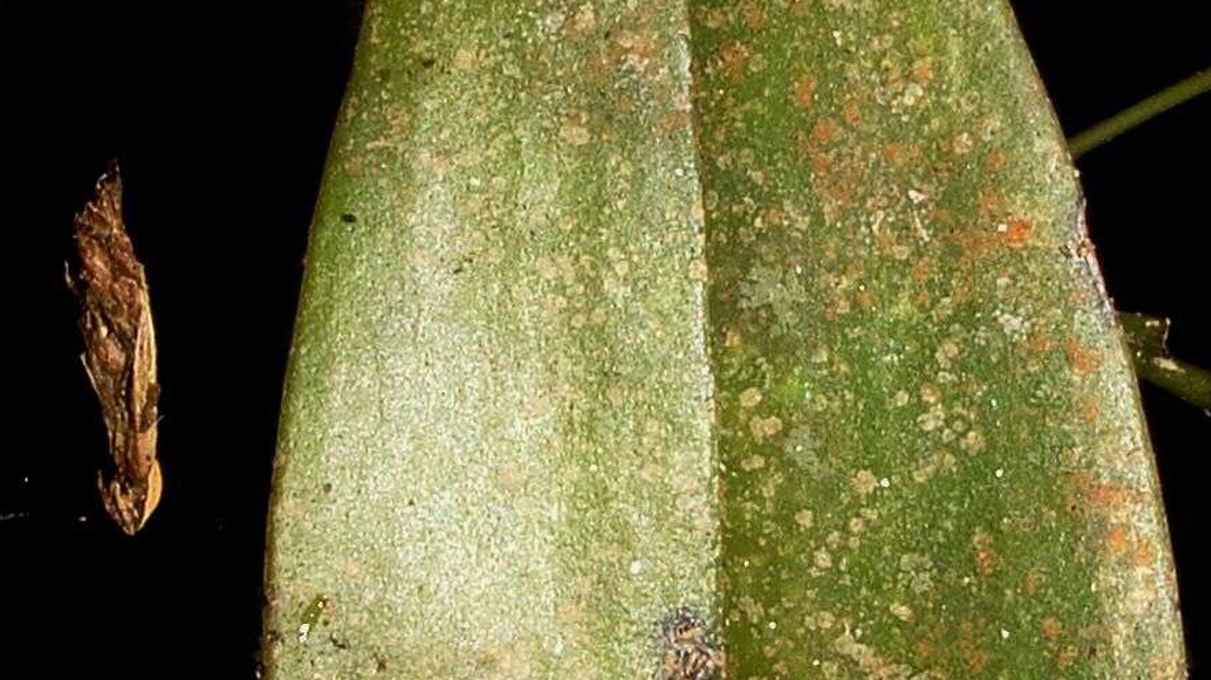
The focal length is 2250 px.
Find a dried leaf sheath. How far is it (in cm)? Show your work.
Location: (120, 355)
Opposite edges: (102, 180), (137, 531)
Span in the image = √((137 − 102)² + (531 − 180)²) = 353 px
True span ≈ 1.9 cm
Distance = focal length × true span ÷ span in the image = 2250 × 1.9 ÷ 353 = 12.1 cm
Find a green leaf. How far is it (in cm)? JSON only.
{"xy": [715, 488], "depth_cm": 11.7}
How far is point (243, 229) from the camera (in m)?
0.129
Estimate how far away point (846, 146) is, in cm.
10.9
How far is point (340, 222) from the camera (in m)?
0.105
